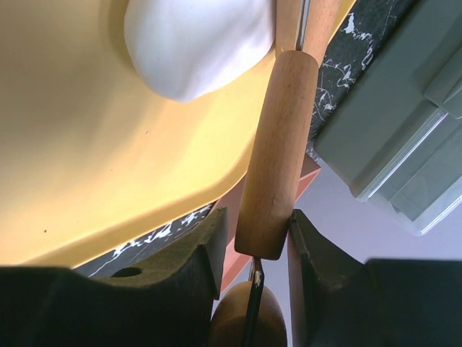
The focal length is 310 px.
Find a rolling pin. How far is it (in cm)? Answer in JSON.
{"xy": [283, 129], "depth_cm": 13.7}
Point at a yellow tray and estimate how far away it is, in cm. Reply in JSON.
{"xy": [98, 159], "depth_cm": 14.7}
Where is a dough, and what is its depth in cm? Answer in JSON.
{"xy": [198, 40], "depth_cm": 12.8}
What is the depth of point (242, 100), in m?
0.217
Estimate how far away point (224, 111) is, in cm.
20.9
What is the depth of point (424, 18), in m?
0.387
